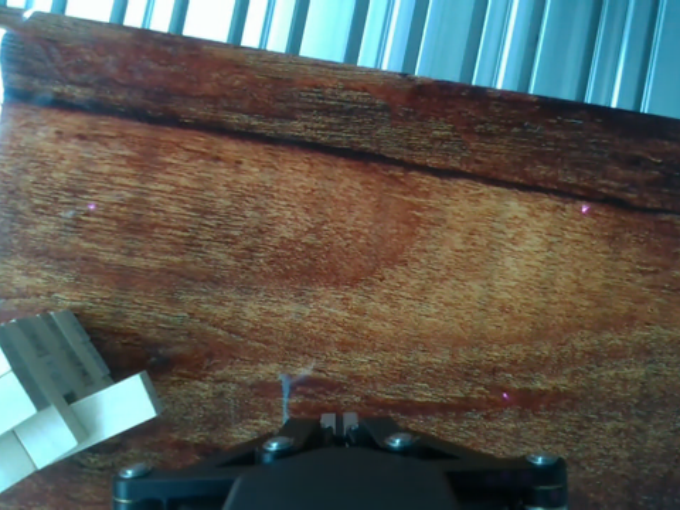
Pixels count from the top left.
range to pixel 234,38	17.1 inches
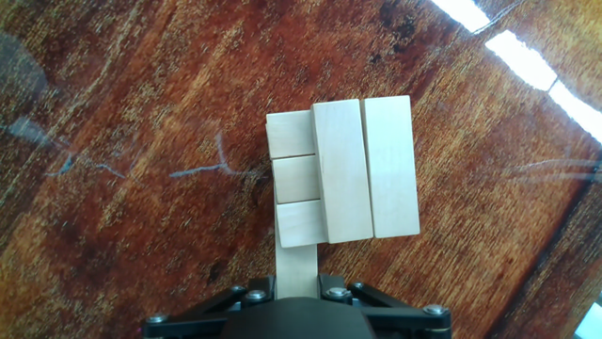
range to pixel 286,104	12.9 inches
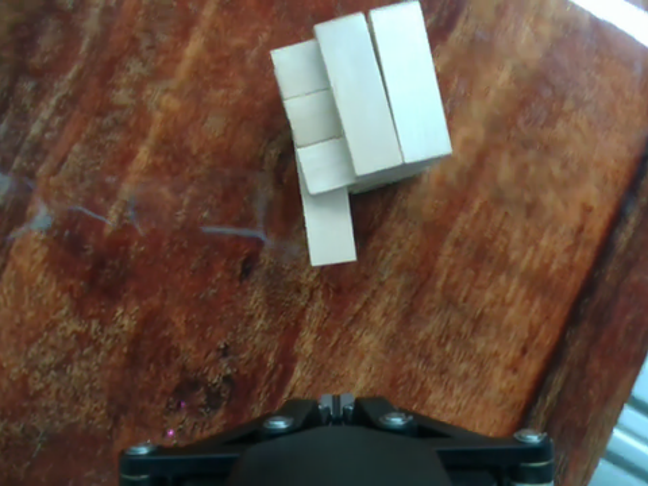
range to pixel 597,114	15.9 inches
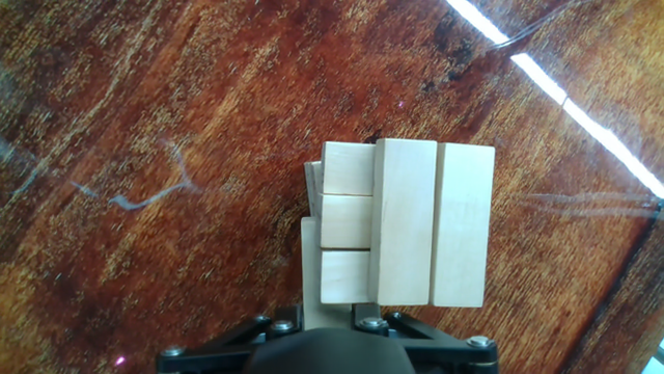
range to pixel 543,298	13.4 inches
